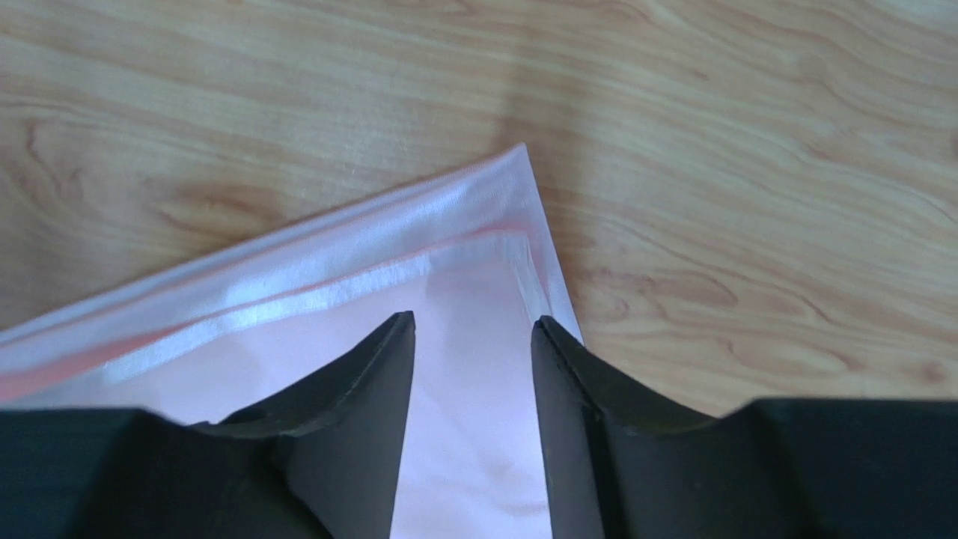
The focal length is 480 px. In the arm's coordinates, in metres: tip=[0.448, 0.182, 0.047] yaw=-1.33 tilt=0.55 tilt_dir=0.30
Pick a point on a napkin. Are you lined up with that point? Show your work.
Napkin: pixel (337, 281)
Spot straight below the gripper: (474, 291)
Offset right in the image ~ -0.049 m
Offset up in the image ~ 0.005 m
Image right, in the arm's axes = (cos(yaw), sin(yaw)) = (cos(-1.33), sin(-1.33)) = (0.238, -0.971)
Image up, in the arm's axes = (-sin(yaw), cos(yaw)) = (0.971, 0.238)
Move = offset right * image right + offset up * image up = -0.049 * (0.238, -0.971) + 0.005 * (0.971, 0.238) = (-0.007, 0.049) m
New position = tip + move = (0.448, 0.182) + (-0.007, 0.049) = (0.441, 0.231) m
Distance to move = sqrt((-0.007)**2 + 0.049**2) = 0.049 m
Lined up (within 0.02 m)? 0.049 >= 0.02, so no
